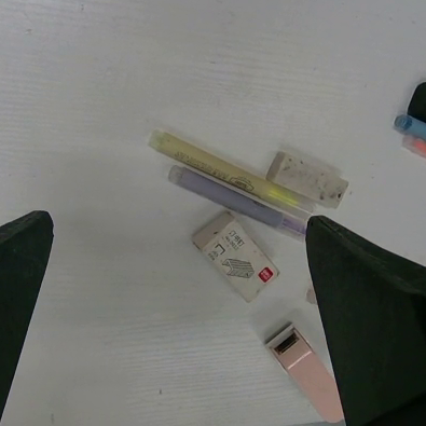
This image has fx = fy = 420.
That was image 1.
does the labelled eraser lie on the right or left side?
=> right
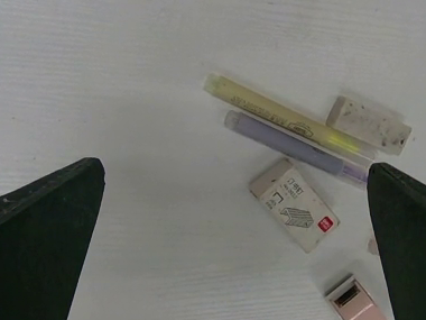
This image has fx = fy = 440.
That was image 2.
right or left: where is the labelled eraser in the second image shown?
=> right
